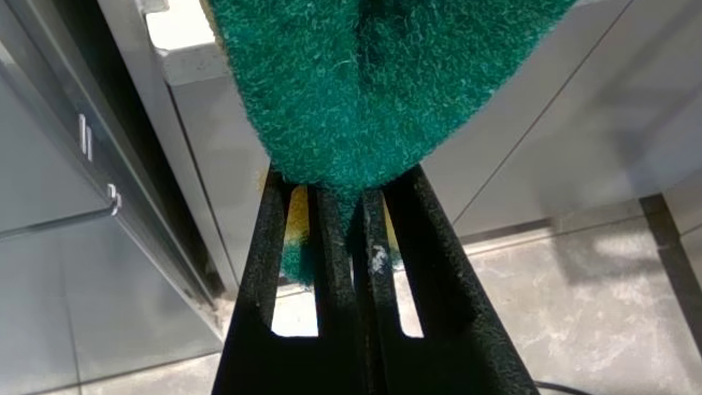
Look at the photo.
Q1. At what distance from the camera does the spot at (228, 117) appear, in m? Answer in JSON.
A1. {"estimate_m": 0.455}

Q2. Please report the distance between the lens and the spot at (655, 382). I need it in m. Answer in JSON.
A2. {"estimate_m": 1.040}

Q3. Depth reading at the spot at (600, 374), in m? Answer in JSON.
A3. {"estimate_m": 1.036}

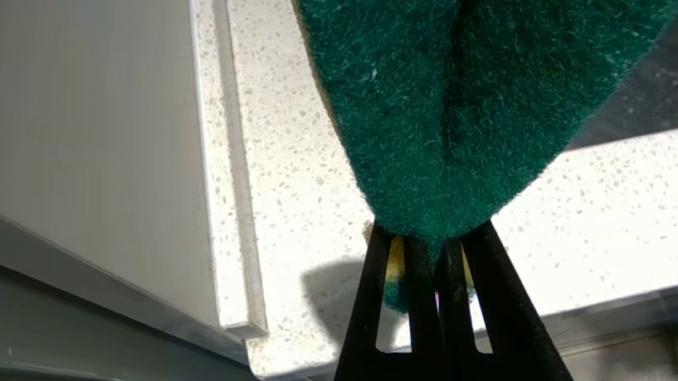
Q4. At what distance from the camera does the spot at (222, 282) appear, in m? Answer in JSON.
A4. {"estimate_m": 0.282}

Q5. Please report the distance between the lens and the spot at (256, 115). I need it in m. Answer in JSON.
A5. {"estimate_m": 0.369}

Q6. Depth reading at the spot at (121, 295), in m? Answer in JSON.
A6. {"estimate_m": 0.193}

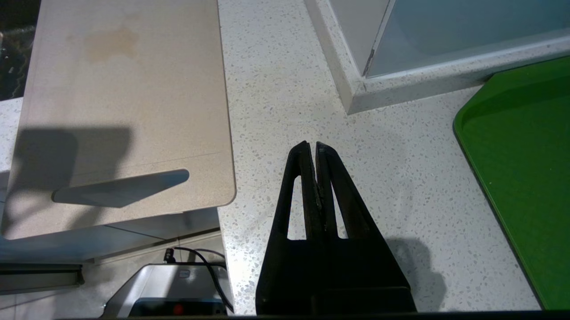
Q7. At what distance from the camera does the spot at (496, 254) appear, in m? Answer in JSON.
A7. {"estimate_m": 0.318}

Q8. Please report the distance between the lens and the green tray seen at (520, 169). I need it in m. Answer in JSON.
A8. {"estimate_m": 0.350}

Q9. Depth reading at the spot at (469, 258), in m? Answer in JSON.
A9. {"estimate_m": 0.316}

